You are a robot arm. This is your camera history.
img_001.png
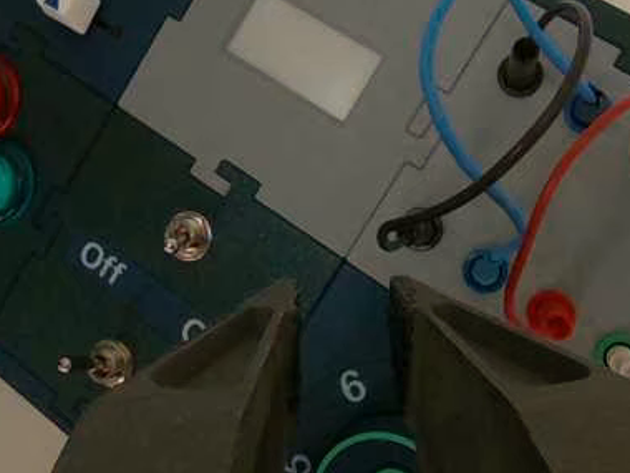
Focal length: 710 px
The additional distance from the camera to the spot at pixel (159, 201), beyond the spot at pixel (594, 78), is 3.6cm.
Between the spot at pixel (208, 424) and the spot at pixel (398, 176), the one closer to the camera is the spot at pixel (208, 424).
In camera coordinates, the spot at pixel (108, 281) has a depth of 25.0cm.
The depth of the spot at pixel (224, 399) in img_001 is 8.7cm.
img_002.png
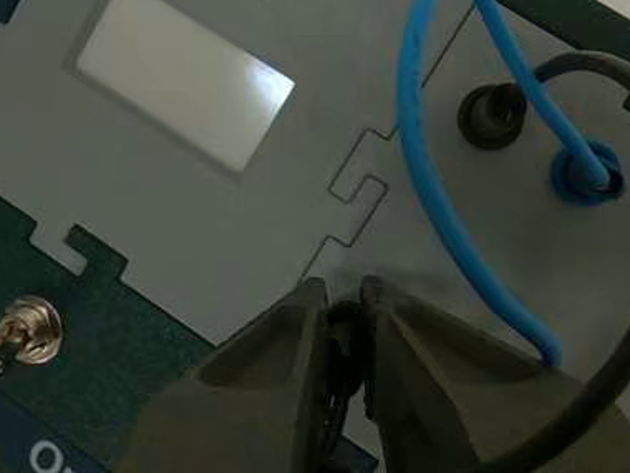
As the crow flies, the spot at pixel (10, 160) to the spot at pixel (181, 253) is 4.9cm.
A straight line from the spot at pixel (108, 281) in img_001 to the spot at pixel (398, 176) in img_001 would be 10.9cm long.
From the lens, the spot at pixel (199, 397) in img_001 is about 8.6cm away.
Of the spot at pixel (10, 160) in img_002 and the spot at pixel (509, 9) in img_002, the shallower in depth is the spot at pixel (509, 9) in img_002.
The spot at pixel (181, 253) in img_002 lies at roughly 16.6cm from the camera.
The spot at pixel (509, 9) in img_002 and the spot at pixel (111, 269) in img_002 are 10.8cm apart.
